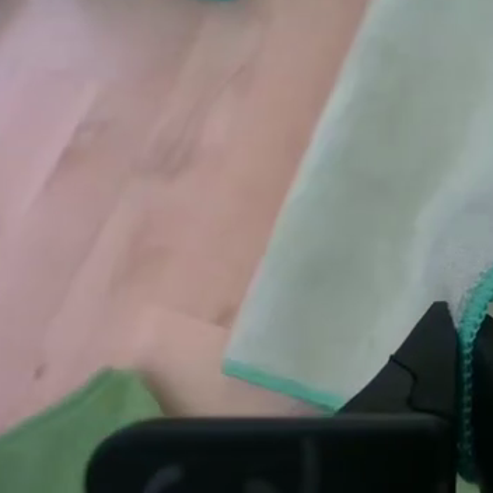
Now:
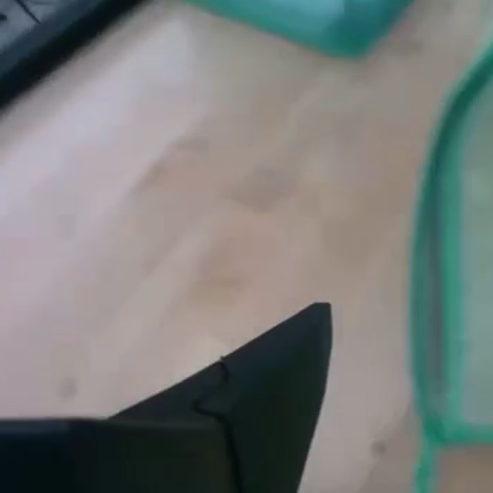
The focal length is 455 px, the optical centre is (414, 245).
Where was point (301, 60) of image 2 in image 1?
[182, 10]
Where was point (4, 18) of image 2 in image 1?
out of view
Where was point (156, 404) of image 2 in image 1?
on the gripper
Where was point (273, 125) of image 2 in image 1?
[167, 88]
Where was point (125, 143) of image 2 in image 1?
[29, 134]
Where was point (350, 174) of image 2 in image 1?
[248, 126]
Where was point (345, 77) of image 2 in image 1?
[228, 21]
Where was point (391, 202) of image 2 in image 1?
[290, 147]
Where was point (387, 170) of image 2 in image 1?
[282, 115]
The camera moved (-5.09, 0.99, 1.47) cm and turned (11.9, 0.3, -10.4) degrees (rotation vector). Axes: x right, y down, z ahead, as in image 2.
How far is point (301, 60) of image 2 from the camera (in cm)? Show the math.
In image 1: (182, 10)
Lens distortion: small
With the camera's turn undone = (182, 10) rotated by (-11.9, -0.3, 10.4) degrees = (233, 85)
Disparity in x = 233 - 301 = -68 px
Pixels from centre = 233 - 414 = -181 px
Depth = (focal length * move right - pixels from centre * move ahead) / disparity = (455 * (-5.09) - (-181) * 1.47) / (-68) = (-2315.95 - (-266.07)) / (-68) = -2049.88 / (-68) = 30.1 cm
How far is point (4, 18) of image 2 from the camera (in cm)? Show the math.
In image 1: out of view, so can't triangulate
Estimated depth ~ 30.3 cm
